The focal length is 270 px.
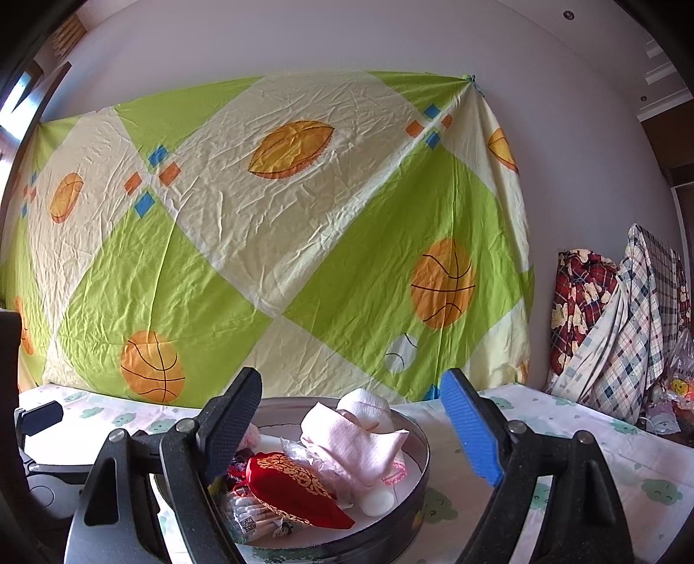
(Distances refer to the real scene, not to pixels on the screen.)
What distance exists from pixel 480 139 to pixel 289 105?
0.42 meters

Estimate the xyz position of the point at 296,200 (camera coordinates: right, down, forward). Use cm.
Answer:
(-8.7, -16.2, 41.1)

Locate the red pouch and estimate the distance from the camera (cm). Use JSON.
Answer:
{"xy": [295, 488], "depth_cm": 14.3}

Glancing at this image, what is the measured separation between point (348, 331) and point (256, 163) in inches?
13.13

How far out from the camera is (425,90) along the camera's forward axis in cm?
45.5

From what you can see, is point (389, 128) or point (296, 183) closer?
point (296, 183)

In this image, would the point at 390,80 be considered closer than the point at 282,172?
No

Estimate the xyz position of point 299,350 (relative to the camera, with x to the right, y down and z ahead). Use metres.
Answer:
(-0.087, 0.088, 0.442)

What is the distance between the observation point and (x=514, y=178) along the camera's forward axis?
0.47 metres

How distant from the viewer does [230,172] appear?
15.21 inches

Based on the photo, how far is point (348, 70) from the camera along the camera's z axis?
42.5 centimetres

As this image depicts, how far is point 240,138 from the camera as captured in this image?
387 mm

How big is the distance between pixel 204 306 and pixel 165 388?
0.19 meters

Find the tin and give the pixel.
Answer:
[417, 477]

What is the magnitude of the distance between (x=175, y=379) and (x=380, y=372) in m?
0.38

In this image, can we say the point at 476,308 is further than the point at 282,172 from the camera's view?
Yes

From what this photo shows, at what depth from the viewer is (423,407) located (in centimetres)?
43.5

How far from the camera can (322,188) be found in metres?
0.42

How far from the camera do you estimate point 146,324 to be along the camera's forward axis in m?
0.36
